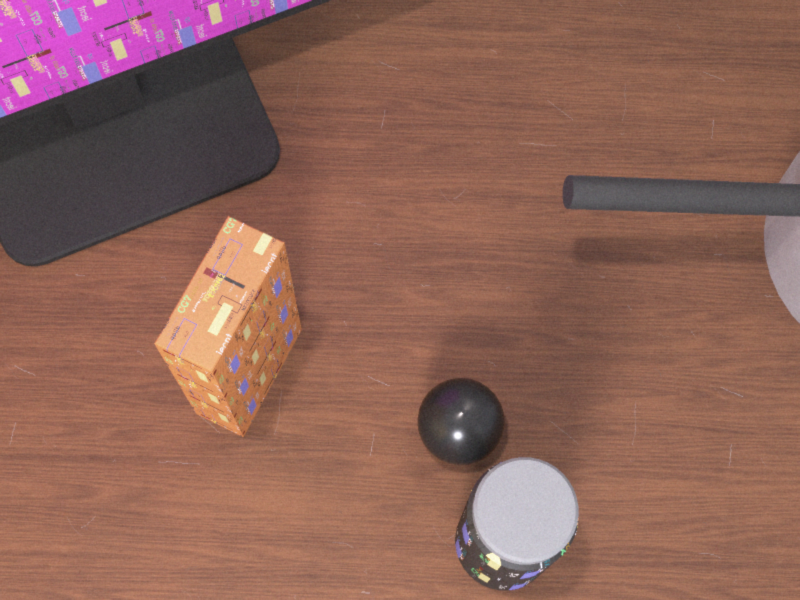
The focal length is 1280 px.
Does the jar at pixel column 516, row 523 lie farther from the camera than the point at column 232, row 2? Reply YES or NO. NO
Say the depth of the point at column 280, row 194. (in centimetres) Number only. 97
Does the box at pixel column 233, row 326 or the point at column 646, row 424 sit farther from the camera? point at column 646, row 424
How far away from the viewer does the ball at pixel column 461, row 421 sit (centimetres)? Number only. 85
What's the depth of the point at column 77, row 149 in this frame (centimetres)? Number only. 97
